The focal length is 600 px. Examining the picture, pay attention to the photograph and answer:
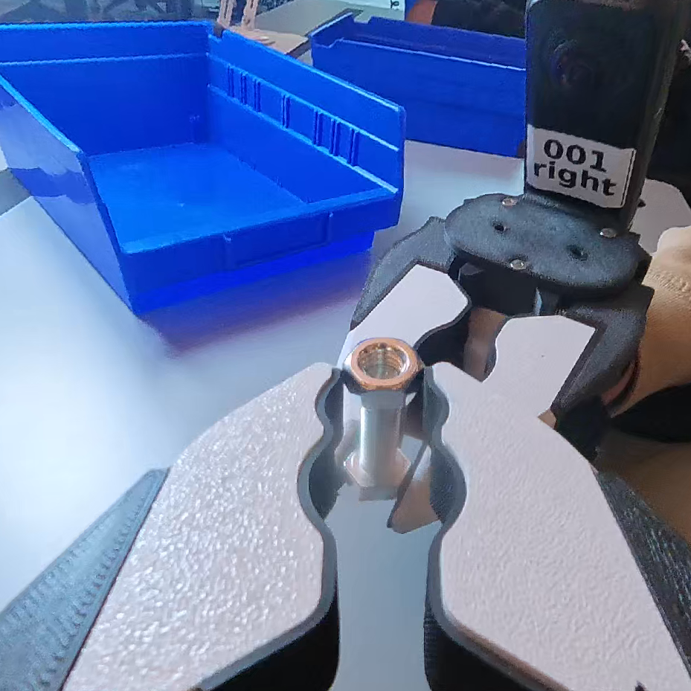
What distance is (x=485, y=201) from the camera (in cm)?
24.3

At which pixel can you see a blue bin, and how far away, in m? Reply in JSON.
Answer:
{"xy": [212, 177], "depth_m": 0.569}

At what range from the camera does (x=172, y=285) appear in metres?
0.379

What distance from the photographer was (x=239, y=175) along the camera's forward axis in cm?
57.3

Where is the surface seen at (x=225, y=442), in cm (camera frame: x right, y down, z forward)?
(-2.0, 1.7, 10.1)

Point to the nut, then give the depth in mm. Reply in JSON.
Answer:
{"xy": [381, 369], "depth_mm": 143}

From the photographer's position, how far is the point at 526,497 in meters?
0.086

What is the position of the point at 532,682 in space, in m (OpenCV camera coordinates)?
(0.020, 0.036, 0.060)

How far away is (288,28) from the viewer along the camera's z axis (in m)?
1.375

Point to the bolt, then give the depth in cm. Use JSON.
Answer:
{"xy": [369, 432], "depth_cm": 15.0}

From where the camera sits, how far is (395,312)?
0.201m

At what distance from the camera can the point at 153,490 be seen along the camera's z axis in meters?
0.091

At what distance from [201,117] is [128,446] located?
429 millimetres

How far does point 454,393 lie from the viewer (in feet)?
0.372
